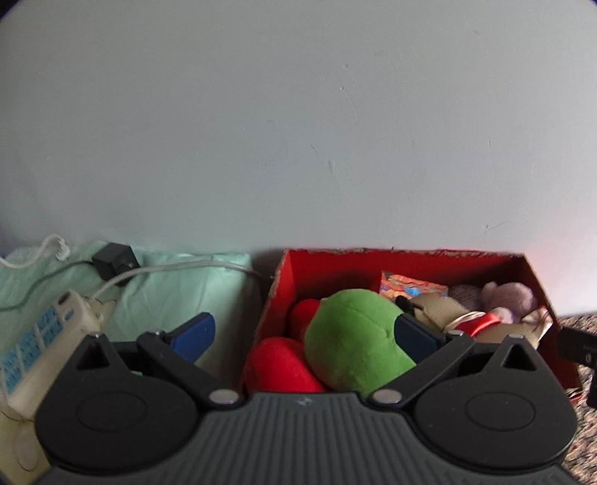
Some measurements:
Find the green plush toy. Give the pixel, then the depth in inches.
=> <355, 332>, 6.7 inches
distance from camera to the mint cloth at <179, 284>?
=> 11.2 inches.
